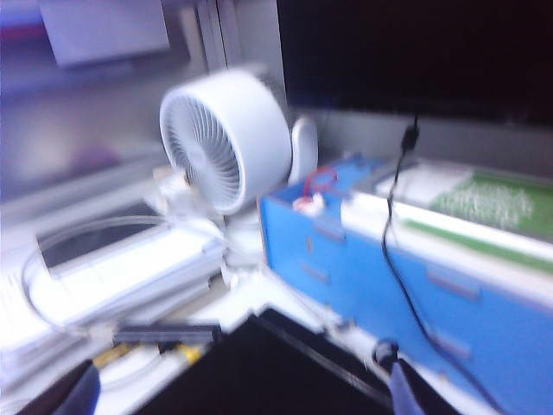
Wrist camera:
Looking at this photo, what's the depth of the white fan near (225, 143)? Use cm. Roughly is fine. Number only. 57
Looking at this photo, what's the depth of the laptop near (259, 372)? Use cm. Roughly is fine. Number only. 35
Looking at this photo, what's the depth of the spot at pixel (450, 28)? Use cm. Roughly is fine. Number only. 38
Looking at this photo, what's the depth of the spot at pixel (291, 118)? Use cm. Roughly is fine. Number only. 60
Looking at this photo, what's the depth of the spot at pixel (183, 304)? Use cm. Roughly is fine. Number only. 55
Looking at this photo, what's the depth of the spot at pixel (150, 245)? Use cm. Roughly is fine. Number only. 57
